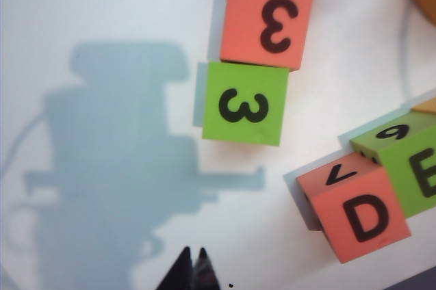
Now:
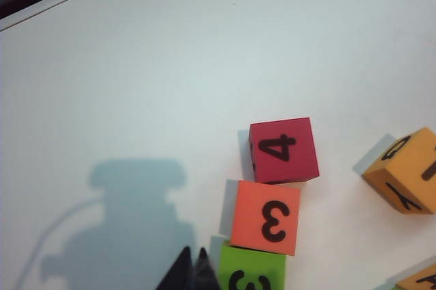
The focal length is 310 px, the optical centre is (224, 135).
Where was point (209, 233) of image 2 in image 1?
[196, 59]
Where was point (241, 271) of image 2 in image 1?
[234, 90]
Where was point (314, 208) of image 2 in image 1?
[326, 23]
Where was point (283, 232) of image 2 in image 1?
[287, 39]
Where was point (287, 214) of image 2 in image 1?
[294, 15]
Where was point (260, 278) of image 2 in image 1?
[256, 96]
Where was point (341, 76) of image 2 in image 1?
out of view
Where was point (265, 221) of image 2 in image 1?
[265, 26]
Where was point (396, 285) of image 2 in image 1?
[411, 109]
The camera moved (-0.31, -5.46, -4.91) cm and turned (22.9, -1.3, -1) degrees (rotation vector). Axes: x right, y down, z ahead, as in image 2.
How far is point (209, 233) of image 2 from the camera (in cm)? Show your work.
Same point in image 1: (196, 59)
Lens distortion: small
Without the rotation = (196, 59) rotated by (-22.9, 1.3, 1) degrees = (204, 184)
Shift in y = 184 − 233 = -49 px
Pixels from centre = 184 − 135 = 49 px
Depth = (focal length × move down − pixels from centre × move ahead) ÷ shift = (310 × (-5.46) − 49 × (-4.91)) ÷ (-49) = (-1692.6 − (-240.59)) ÷ (-49) = -1452.01 ÷ (-49) = 29.6 cm
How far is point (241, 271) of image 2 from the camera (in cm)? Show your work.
Same point in image 1: (234, 90)
Lens distortion: small
Without the rotation = (234, 90) rotated by (-22.9, 1.3, 1) degrees = (241, 216)
Shift in y = 216 − 271 = -55 px
Pixels from centre = 216 − 135 = 81 px
Depth = (focal length × move down − pixels from centre × move ahead) ÷ shift = (310 × (-5.46) − 81 × (-4.91)) ÷ (-55) = (-1692.6 − (-397.71)) ÷ (-55) = -1294.89 ÷ (-55) = 23.5 cm
